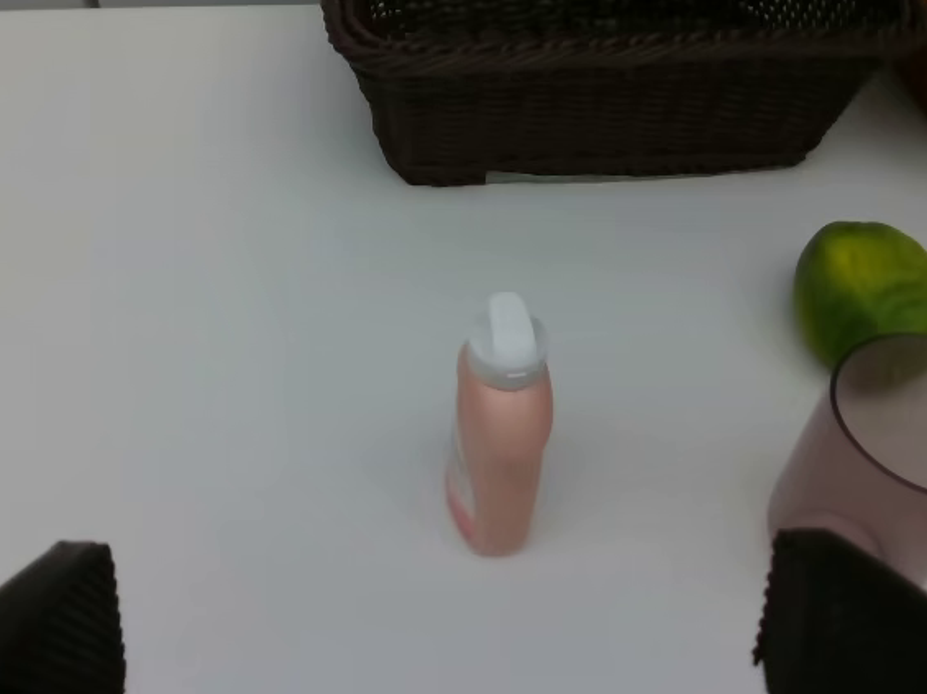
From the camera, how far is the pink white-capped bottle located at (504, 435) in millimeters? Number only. 341
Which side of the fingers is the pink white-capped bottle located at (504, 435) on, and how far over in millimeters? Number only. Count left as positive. -29
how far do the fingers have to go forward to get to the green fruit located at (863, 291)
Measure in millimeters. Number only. 301
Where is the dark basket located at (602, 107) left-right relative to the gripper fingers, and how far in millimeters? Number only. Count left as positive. -91
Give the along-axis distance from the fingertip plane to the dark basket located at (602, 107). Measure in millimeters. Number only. 387
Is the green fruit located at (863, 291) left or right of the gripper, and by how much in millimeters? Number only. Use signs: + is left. -192
